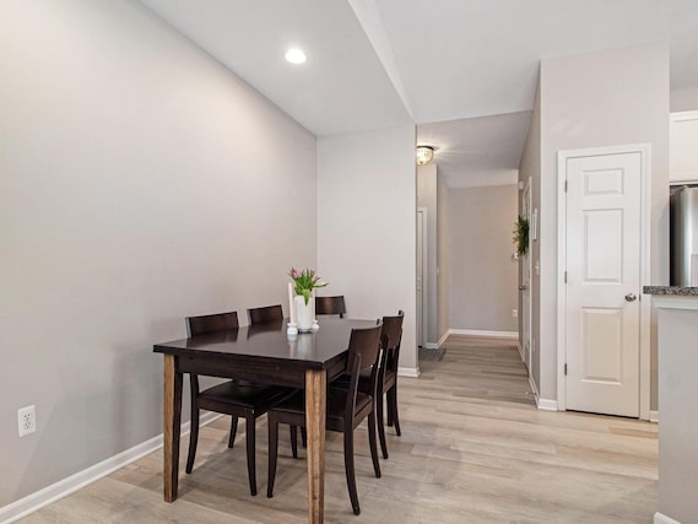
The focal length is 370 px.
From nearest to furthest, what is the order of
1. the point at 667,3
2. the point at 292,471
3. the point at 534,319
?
1. the point at 292,471
2. the point at 667,3
3. the point at 534,319

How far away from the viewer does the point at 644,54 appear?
277 cm

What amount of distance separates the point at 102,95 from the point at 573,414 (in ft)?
12.8

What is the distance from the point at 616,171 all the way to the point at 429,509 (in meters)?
2.75

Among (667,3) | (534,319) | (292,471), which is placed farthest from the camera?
(534,319)

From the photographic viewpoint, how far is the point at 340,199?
14.3 ft

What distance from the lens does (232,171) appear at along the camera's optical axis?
3.08 m

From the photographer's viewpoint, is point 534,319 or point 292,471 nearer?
point 292,471

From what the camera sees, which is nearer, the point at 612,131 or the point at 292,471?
the point at 292,471

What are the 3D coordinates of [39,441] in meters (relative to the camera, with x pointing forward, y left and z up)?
(1.83, 1.47, -0.85)

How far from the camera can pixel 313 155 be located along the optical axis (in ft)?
14.4

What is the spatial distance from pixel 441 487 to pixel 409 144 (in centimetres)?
325

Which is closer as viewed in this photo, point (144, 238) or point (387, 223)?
point (144, 238)

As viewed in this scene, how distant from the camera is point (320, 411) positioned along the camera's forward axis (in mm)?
1566

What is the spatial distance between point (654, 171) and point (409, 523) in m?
2.97

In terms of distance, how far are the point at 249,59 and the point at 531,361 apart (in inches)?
149

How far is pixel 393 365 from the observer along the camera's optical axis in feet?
8.08

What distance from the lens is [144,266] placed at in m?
2.33

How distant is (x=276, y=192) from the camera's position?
12.1ft

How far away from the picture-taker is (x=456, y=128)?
417 cm

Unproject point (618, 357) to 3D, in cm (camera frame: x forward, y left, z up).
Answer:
(281, -210, -74)

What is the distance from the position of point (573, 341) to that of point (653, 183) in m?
1.35

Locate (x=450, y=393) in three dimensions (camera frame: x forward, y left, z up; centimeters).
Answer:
(344, -96, -123)
